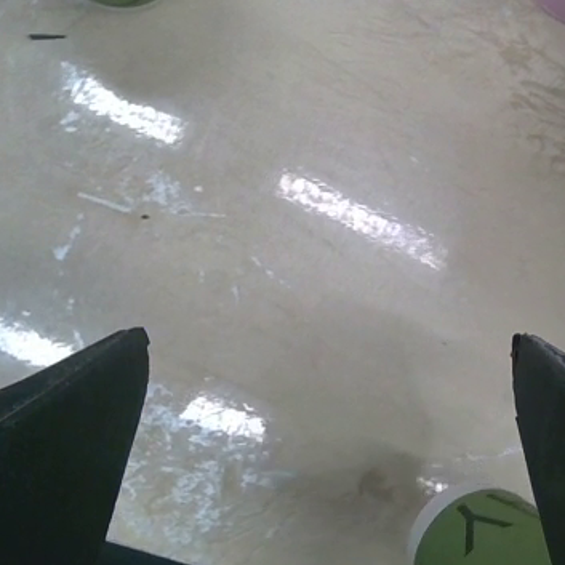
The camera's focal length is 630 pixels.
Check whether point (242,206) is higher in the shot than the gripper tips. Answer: Yes
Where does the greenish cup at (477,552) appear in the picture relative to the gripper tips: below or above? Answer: Below
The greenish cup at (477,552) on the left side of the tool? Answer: No
